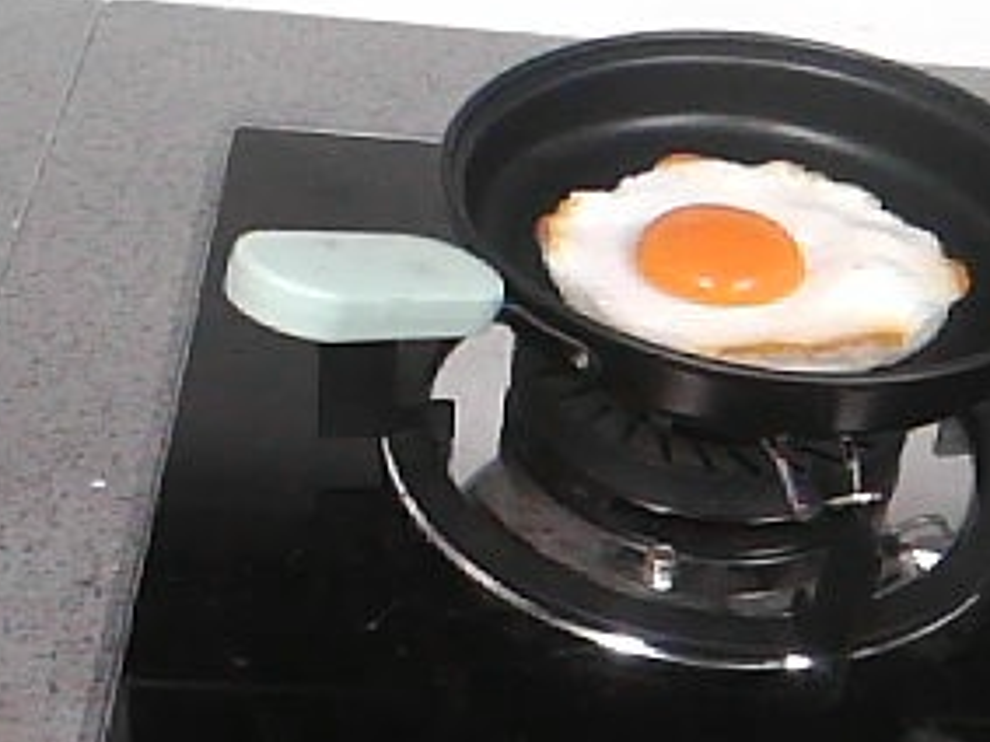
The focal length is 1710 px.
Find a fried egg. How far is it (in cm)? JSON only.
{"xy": [764, 264], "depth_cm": 42.2}
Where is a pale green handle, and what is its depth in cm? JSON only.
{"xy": [330, 288], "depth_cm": 32.9}
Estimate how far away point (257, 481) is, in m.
0.460
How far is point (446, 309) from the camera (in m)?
0.351
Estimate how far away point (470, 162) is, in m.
0.429
